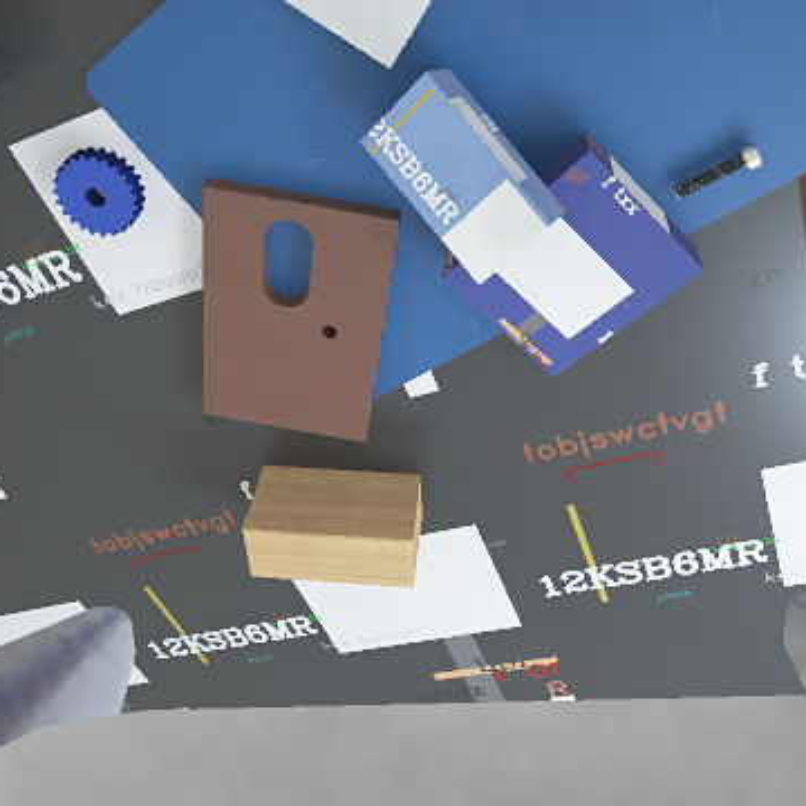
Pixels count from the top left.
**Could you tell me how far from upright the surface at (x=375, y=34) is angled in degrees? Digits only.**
90

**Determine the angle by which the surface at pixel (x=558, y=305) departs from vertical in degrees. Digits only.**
90

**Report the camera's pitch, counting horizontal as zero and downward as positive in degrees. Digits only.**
52

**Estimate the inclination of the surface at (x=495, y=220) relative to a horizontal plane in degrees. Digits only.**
21

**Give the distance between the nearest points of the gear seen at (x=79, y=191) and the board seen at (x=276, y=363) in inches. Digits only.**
1.3

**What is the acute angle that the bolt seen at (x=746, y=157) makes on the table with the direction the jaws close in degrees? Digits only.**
33

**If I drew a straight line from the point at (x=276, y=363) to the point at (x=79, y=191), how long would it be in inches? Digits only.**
5.4

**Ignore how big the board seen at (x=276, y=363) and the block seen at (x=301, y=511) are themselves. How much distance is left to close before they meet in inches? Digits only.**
1.3

